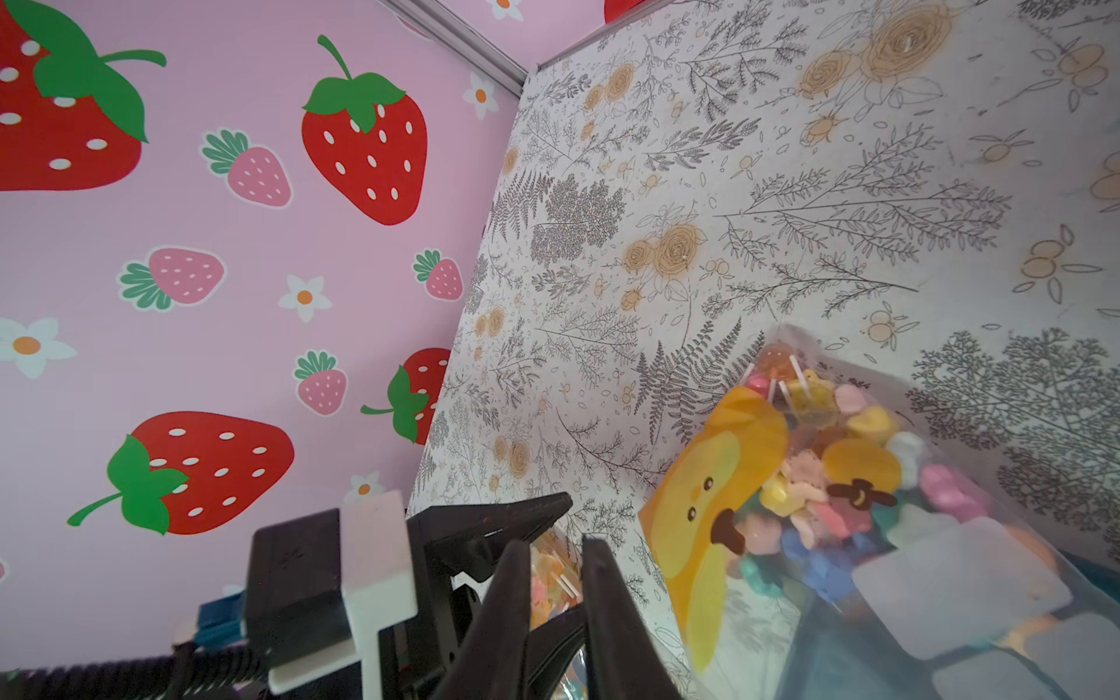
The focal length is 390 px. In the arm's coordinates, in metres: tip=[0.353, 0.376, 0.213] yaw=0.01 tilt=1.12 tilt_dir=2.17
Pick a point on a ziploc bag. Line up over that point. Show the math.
Ziploc bag: at (811, 504)
Spot straight below the gripper: (555, 566)
Gap right in the image ≈ 0.013 m
Gap up in the image ≈ 0.016 m
Image right, in the arm's axes = (cos(yaw), sin(yaw)) = (cos(0.01), sin(0.01)) = (1.000, 0.010)
Image up, in the arm's axes = (-sin(yaw), cos(yaw)) = (-0.010, 1.000)
Move = gap right × image right + gap up × image up = 0.013 × (1.000, 0.010) + 0.016 × (-0.010, 1.000) = (0.013, 0.016) m
New position = tip + move = (0.353, 0.376) + (0.013, 0.016) = (0.366, 0.392) m
Length of the move = √(0.013² + 0.016²) = 0.021 m
Lined up to begin with (within 0.02 m)? 0.021 ≥ 0.02, so no
